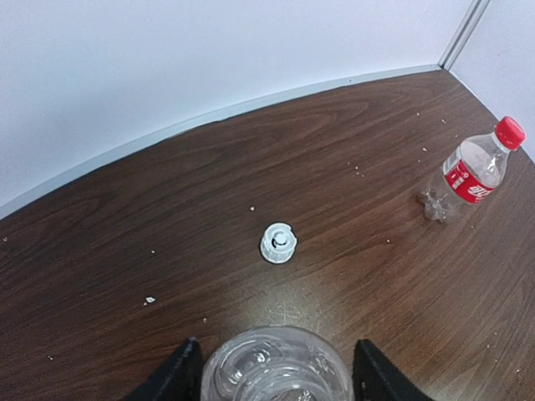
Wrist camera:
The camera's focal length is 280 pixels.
Keeping the gripper fixed, to line up with it the labelled bottle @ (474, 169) would have to be pushed in this view to the left.
The red cap @ (510, 133) sits, compared with the white cap @ (279, 241), to the right in the photo.
The vertical direction in the picture that takes the labelled bottle to the white cap @ (279, 241) is down.
Looking at the image, the white cap @ (279, 241) is positioned relative to the red cap @ (510, 133) in this vertical direction: down.
